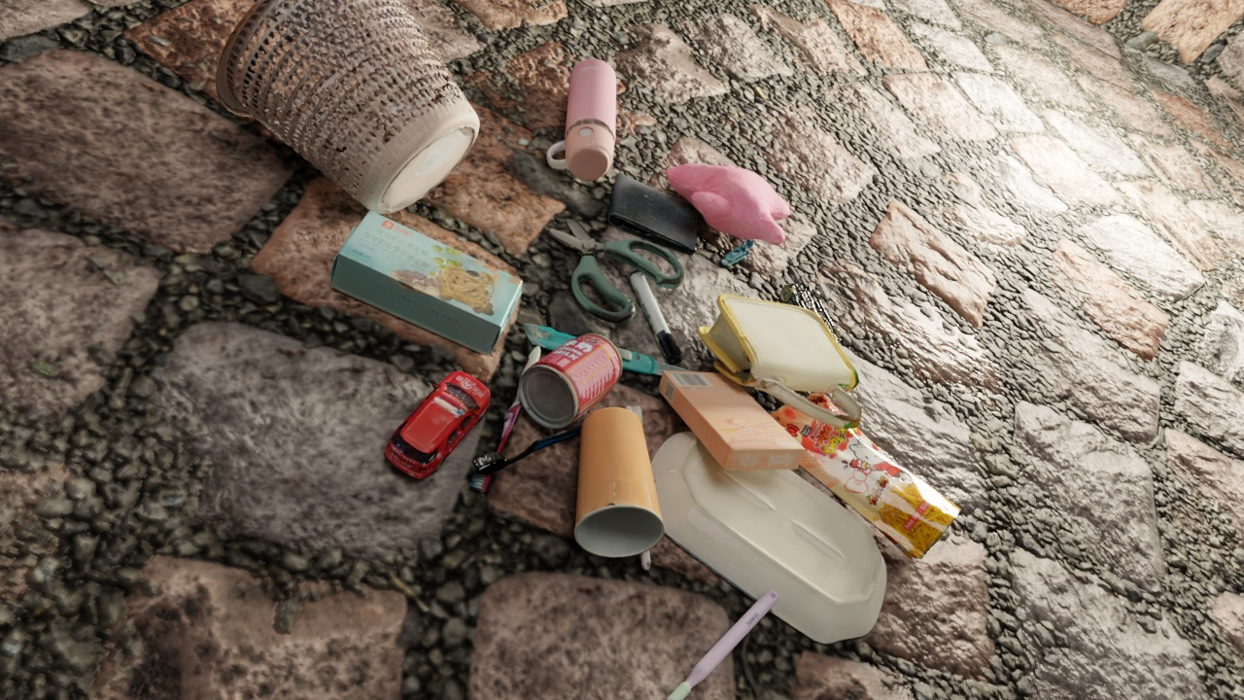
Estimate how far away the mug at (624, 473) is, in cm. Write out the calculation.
Opposite edges: (619, 407), (618, 557)
Physical span parallel to the image plane ≈ 13.7 cm
Apparent span = √((619 - 618)² + (557 - 407)²) = 150 px
Focal length ≈ 890 px
Depth = focal length · physical span / apparent span = 890 · 13.7 / 150 = 81.3 cm
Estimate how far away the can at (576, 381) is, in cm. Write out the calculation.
Opposite edges: (525, 410), (615, 346)
Physical span parallel to the image plane ≈ 10.8 cm
Apparent span = √((615 - 525)² + (410 - 346)²) = 110 px
Depth = focal length · physical span / apparent span = 890 · 10.8 / 110 = 87.4 cm
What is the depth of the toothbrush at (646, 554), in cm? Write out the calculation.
Opposite edges: (634, 405), (649, 570)
Physical span parallel to the image plane ≈ 15.8 cm
Apparent span = √((649 - 634)² + (570 - 405)²) = 166 px
Depth = focal length · physical span / apparent span = 890 · 15.8 / 166 = 84.7 cm
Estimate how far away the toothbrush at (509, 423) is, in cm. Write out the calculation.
Opposite edges: (535, 345), (475, 491)
Physical span parallel to the image plane ≈ 15.0 cm
Apparent span = √((535 - 475)² + (491 - 345)²) = 158 px
Depth = focal length · physical span / apparent span = 890 · 15.0 / 158 = 84.5 cm
